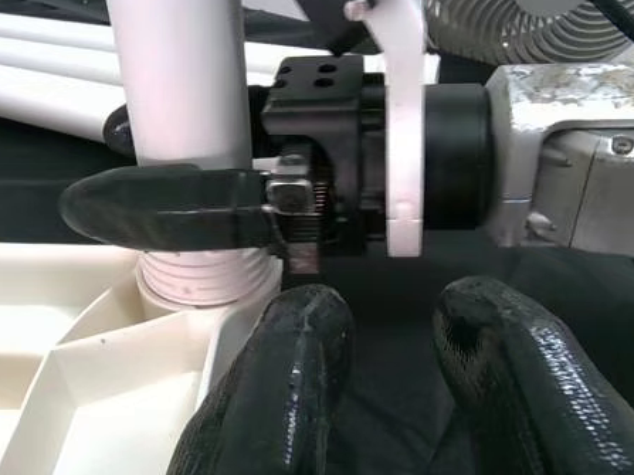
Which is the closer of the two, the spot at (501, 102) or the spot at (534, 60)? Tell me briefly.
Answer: The spot at (501, 102), it seems.
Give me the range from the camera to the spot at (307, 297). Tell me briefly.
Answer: The spot at (307, 297) sits about 8.9 centimetres away.
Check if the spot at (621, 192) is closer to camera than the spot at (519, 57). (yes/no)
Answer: Yes
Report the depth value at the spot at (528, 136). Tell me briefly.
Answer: It's 15.6 centimetres away.
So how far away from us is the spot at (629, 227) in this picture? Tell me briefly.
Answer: Depth: 16.4 centimetres.
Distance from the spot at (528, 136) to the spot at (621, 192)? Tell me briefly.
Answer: Around 3.1 centimetres, point to point.
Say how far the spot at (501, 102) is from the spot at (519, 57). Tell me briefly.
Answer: It comes to 37.5 centimetres.
